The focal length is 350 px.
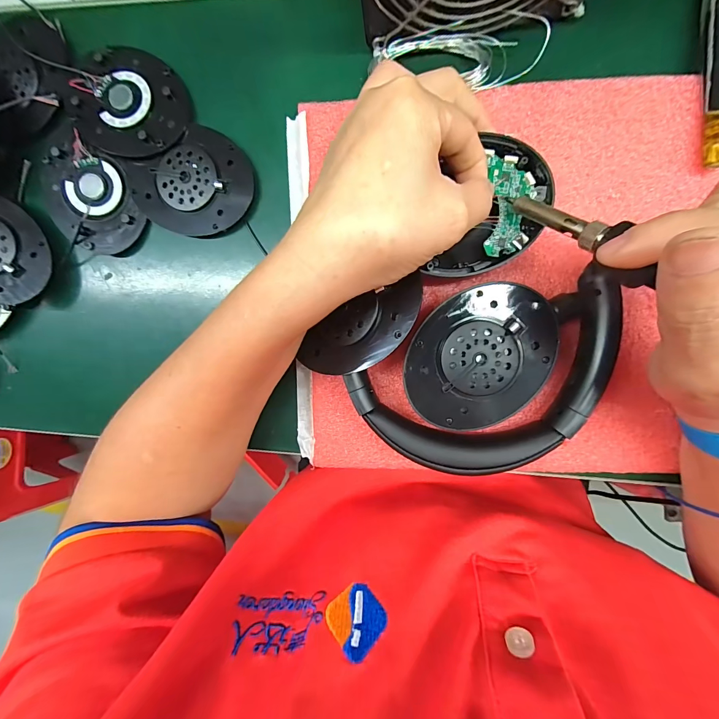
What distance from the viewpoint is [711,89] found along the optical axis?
0.187 metres

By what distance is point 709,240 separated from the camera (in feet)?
0.313

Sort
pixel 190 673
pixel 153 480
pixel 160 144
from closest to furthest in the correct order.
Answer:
pixel 190 673, pixel 153 480, pixel 160 144

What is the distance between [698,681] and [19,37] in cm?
51.7

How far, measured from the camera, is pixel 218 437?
190 mm

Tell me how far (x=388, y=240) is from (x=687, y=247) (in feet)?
0.301

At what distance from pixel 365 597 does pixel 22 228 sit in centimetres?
32.1

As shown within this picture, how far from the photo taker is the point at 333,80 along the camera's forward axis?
221mm

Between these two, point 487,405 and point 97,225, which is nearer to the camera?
point 487,405

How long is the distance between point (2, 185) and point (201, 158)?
0.466 feet

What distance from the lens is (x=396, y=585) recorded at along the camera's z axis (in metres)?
0.174

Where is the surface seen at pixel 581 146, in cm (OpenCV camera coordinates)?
(12.9, -12.3, 20.0)

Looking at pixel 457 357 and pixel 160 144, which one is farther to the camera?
pixel 160 144

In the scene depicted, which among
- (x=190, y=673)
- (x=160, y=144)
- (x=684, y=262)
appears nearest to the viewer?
(x=684, y=262)

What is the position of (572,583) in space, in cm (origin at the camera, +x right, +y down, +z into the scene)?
(11.1, 11.7, 18.0)

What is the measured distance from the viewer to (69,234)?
0.235m

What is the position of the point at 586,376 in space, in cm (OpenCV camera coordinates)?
(12.7, 1.0, 19.4)

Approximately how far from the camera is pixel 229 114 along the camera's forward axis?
226 mm

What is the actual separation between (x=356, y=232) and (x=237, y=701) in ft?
0.622

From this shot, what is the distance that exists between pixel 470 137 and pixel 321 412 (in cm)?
17.6

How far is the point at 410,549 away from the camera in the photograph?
19.2 centimetres

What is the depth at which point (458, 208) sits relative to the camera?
14.2cm

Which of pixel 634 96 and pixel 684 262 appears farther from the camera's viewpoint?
pixel 634 96
